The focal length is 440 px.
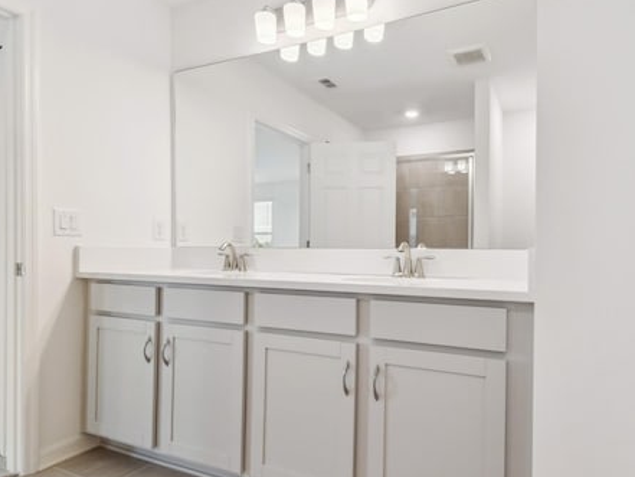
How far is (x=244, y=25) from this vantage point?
2358mm

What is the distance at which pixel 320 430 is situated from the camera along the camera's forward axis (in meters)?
1.48

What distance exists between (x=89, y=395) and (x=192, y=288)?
81 cm

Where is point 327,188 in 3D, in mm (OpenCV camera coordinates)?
(55, -246, 2149)

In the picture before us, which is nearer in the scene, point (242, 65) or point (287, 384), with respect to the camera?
point (287, 384)

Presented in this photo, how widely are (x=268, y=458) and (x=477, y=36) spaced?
1.83 m

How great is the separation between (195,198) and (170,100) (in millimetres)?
585

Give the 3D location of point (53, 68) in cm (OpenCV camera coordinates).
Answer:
(-115, -75, 204)

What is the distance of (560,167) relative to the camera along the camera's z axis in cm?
87

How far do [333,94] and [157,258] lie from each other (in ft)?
4.22

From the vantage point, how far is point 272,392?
1583 millimetres

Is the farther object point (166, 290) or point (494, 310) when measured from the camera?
point (166, 290)

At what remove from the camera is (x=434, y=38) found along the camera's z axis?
1.85 metres

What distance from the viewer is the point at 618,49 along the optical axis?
80cm

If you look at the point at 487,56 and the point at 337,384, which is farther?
the point at 487,56

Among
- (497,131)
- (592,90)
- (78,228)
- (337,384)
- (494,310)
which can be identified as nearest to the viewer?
(592,90)

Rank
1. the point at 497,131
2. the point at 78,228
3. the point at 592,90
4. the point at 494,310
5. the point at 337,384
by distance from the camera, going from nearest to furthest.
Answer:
the point at 592,90 < the point at 494,310 < the point at 337,384 < the point at 497,131 < the point at 78,228

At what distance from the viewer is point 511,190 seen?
1.71 m

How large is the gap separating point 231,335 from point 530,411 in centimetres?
107

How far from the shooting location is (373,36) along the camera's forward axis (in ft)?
6.53

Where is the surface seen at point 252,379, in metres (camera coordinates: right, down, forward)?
(-0.24, 0.52, 1.64)

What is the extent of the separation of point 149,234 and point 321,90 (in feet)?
3.94

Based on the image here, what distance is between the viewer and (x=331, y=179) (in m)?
2.13
